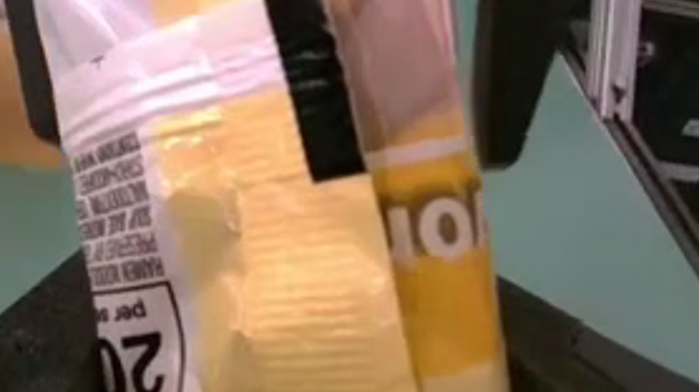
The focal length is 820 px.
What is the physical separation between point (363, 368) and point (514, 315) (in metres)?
0.02

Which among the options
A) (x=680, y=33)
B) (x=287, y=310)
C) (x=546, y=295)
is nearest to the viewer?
(x=287, y=310)

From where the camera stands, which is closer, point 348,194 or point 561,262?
point 348,194

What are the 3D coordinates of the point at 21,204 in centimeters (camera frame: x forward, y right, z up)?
(29.8, -12.5, -0.4)

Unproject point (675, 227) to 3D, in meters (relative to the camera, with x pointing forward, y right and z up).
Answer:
(0.431, 0.152, -0.013)

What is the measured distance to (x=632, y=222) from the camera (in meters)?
0.42

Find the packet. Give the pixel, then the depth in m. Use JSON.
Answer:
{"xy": [255, 157], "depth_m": 0.065}

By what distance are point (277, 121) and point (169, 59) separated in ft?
0.04

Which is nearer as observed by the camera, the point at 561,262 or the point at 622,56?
the point at 561,262

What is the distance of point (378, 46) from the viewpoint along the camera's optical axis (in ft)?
0.21

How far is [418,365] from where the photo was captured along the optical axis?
6.6cm

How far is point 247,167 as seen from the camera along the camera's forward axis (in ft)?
0.21

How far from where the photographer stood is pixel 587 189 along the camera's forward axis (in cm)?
43.0

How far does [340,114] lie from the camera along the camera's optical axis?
64mm

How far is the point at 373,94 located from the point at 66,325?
3.4 centimetres

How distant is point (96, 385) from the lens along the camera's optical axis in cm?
6.9

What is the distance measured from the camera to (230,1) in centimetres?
6.4
